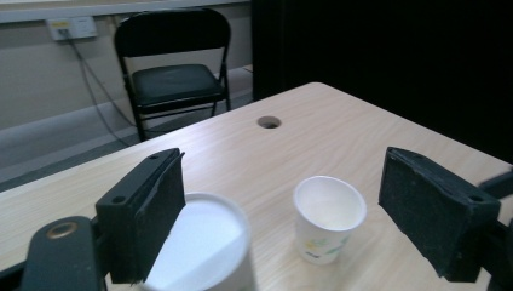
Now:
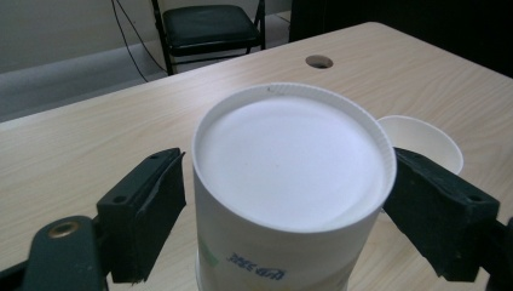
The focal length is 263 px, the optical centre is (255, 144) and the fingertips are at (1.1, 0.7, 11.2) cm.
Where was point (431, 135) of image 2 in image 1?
[346, 192]
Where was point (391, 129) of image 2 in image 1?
[316, 187]
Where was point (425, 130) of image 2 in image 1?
[341, 188]
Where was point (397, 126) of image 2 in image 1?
[321, 185]
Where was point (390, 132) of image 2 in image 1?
[316, 190]
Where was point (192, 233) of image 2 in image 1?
out of view
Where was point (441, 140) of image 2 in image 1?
[353, 196]
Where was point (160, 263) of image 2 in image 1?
out of view
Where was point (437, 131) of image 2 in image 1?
[350, 189]
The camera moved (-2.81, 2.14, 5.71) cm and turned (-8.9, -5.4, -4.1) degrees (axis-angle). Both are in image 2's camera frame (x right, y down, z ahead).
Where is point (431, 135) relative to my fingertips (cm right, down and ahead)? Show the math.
Same point in image 1: (346, 192)
Lens distortion: small
With the camera's turn undone = (346, 192) rotated by (8.9, 5.4, 4.1) degrees = (370, 159)
Parallax in x = 370 - 431 = -61 px
Pixels from centre = 370 - 255 = 115 px
Depth = (focal length · move right - pixels from centre · move ahead) / parallax = (263 · (-2.81) - 115 · 5.71) / (-61) = (-739.03 - 656.65) / (-61) = -1395.68 / (-61) = 22.9 cm
Right of the camera ≈ 15.5 cm
Down from the camera ≈ -0.9 cm
Offset = (right, down, depth) - fingertips = (15.5, -0.9, 22.9) - (1.1, 0.7, 11.2) = (14.4, -1.6, 11.7) cm
Between the fingers? no
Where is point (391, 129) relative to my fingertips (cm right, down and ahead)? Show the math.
Same point in image 1: (316, 187)
Lens distortion: small
With the camera's turn undone = (316, 187) rotated by (8.9, 5.4, 4.1) degrees = (340, 152)
Parallax in x = 340 - 391 = -51 px
Pixels from centre = 340 - 255 = 85 px
Depth = (focal length · move right - pixels from centre · move ahead) / parallax = (263 · (-2.81) - 85 · 5.71) / (-51) = (-739.03 - 485.35) / (-51) = -1224.38 / (-51) = 24.0 cm
Right of the camera ≈ 12.6 cm
Down from the camera ≈ -1.5 cm
Offset = (right, down, depth) - fingertips = (12.6, -1.5, 24.0) - (1.1, 0.7, 11.2) = (11.5, -2.2, 12.8) cm
Between the fingers? no
